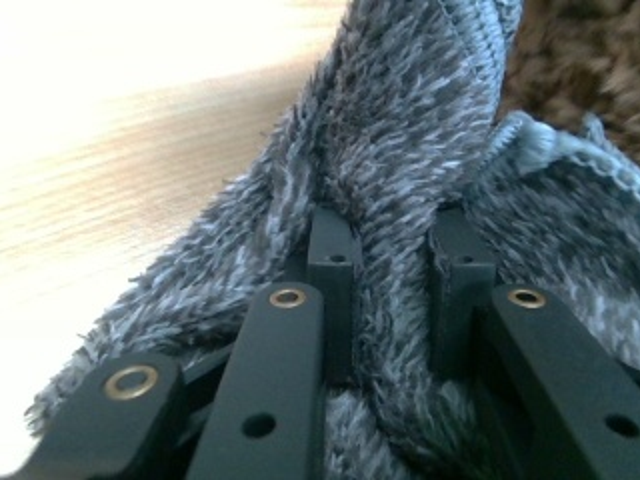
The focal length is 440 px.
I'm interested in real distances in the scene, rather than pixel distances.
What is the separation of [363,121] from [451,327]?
0.159 feet

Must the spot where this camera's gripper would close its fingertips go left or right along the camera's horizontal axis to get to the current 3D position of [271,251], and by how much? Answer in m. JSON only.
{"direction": "left", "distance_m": 0.025}

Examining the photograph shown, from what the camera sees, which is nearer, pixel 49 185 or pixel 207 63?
pixel 49 185

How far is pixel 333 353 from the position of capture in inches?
3.35

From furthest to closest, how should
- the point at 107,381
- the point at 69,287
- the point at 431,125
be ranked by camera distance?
the point at 69,287 > the point at 431,125 > the point at 107,381

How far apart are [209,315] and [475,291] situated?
0.181 ft

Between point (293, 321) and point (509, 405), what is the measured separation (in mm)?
39

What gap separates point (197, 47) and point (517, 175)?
116mm

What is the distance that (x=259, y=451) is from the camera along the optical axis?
4.9 centimetres

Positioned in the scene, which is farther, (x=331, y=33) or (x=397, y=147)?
(x=331, y=33)

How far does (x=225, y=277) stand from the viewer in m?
0.100

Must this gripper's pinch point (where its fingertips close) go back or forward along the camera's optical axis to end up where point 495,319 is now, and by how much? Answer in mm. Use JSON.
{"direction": "back", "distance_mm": 36}

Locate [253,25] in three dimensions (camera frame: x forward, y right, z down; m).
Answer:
(0.162, -0.024, -0.079)

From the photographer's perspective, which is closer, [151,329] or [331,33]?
[151,329]

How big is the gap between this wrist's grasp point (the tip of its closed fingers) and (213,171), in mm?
55

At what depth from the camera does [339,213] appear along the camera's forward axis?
10.1cm

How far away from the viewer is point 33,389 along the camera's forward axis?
0.337 feet

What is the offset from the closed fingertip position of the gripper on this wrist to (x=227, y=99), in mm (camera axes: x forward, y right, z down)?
(39, -44, -42)

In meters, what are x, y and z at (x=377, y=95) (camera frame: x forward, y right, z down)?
(0.095, 0.013, -0.032)

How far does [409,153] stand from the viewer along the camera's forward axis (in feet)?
0.308

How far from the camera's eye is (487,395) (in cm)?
7.3

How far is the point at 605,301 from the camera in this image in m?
0.090

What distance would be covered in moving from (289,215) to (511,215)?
5.2cm

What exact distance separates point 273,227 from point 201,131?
0.178 feet

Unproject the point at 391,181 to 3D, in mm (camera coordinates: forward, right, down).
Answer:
(94, 16, -13)

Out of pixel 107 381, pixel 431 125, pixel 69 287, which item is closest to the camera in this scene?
pixel 107 381

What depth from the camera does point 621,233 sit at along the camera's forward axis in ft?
0.296
